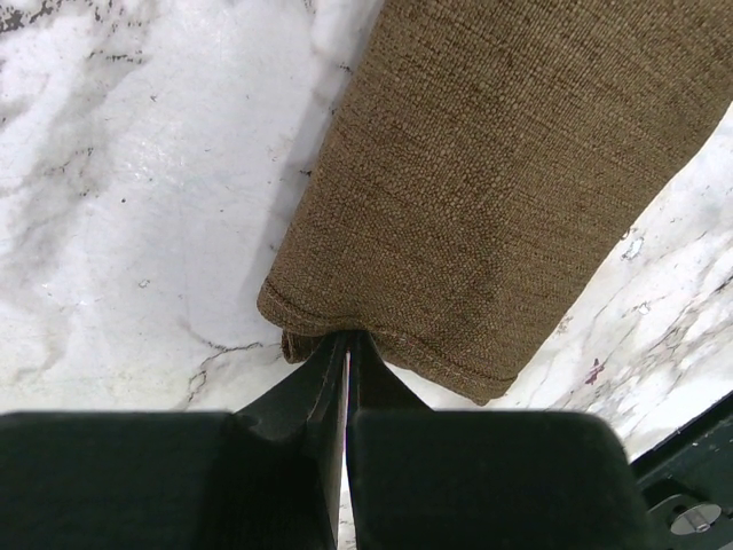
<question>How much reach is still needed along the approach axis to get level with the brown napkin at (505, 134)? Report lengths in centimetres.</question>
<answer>1.2 cm</answer>
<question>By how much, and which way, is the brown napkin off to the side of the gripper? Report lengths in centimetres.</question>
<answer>Right 3.9 cm</answer>
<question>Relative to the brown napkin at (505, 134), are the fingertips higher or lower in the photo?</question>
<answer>Lower</answer>
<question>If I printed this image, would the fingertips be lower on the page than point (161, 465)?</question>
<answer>No</answer>
